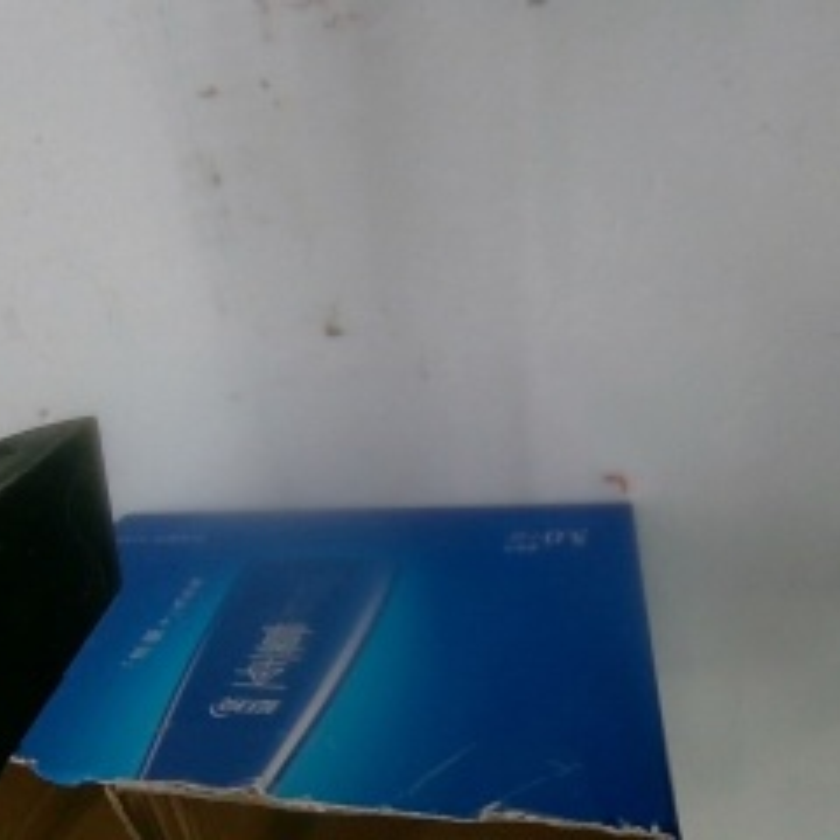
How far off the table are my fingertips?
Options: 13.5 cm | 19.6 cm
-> 19.6 cm
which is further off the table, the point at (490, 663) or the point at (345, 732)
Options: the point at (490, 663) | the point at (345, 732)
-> the point at (345, 732)
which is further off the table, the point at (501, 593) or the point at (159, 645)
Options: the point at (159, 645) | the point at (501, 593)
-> the point at (159, 645)
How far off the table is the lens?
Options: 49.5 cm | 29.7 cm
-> 29.7 cm
